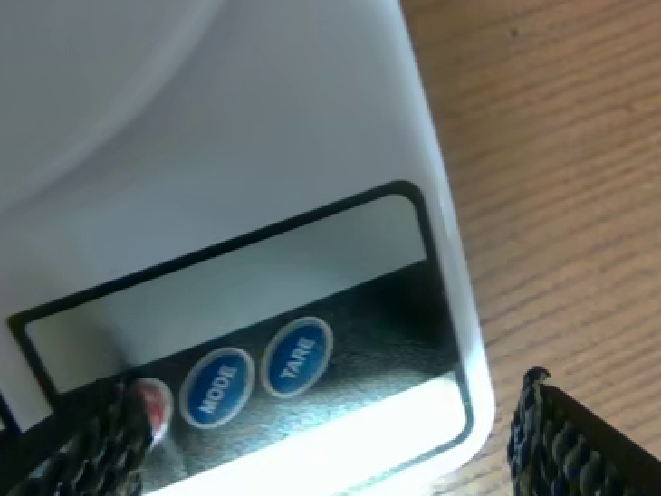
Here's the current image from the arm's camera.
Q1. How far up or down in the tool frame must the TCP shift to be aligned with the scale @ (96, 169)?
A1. The gripper should go 4.0 cm up.

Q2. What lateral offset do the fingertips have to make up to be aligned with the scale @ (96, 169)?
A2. About 3.4 cm to the left.

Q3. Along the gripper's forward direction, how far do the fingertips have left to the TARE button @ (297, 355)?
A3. The TARE button @ (297, 355) is 0.9 cm ahead.

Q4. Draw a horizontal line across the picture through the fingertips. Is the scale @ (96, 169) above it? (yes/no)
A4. Yes.

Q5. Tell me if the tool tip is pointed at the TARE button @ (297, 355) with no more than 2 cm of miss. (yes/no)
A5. Yes

